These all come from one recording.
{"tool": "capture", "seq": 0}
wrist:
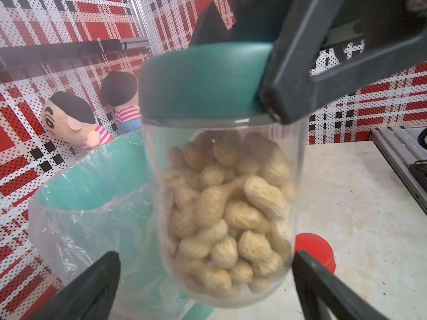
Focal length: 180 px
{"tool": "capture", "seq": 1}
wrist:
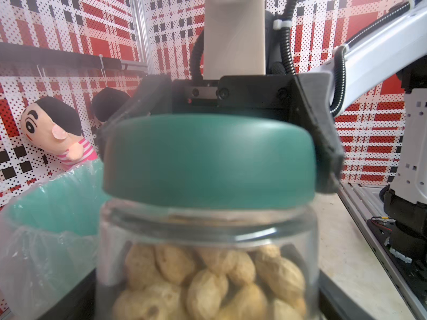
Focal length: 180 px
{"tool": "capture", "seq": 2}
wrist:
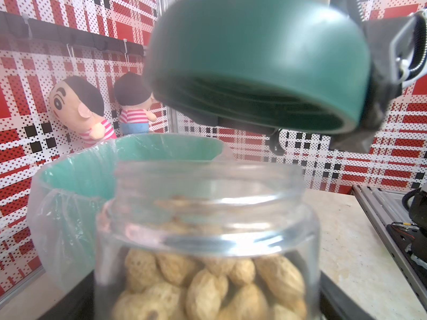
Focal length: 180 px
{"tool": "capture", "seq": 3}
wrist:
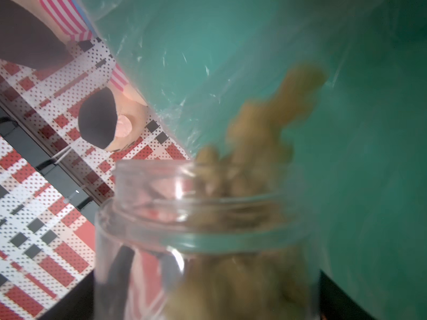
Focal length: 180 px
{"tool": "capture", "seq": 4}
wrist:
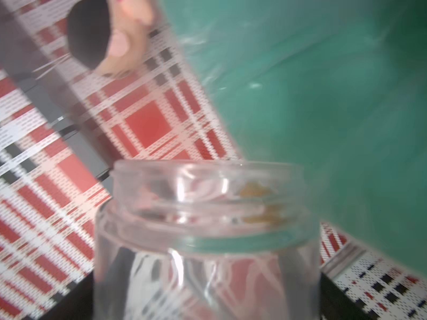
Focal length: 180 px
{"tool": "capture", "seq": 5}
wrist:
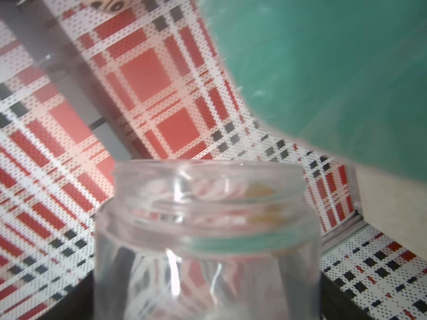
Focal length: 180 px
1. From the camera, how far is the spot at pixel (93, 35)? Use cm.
29.2 centimeters
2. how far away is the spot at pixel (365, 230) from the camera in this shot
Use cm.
59.1 centimeters
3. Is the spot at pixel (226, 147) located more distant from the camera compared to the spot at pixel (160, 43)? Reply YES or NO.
YES
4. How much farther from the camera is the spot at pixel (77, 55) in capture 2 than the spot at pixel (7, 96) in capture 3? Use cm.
13.2 centimeters
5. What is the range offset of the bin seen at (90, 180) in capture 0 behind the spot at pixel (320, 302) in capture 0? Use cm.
21.5 centimeters
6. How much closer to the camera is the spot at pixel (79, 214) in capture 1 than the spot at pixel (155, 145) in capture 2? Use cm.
8.2 centimeters
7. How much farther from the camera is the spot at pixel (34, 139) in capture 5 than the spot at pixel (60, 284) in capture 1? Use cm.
16.3 centimeters
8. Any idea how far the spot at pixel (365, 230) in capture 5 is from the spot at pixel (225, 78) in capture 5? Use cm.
61.9 centimeters
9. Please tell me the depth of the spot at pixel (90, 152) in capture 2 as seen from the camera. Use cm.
27.1 centimeters
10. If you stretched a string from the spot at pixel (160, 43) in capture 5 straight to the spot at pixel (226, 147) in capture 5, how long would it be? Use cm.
24.0 centimeters
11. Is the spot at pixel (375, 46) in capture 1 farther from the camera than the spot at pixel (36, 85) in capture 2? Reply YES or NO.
NO
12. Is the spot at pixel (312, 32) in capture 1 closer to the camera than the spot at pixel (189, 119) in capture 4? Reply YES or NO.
NO
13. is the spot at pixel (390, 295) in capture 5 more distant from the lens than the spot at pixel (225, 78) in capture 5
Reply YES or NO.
YES
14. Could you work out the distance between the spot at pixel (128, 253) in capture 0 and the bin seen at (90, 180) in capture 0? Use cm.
19.1 centimeters
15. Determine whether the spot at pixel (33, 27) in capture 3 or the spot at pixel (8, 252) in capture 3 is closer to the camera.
the spot at pixel (33, 27) in capture 3
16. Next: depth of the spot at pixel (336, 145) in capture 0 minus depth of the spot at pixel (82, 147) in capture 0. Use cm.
17.5 centimeters
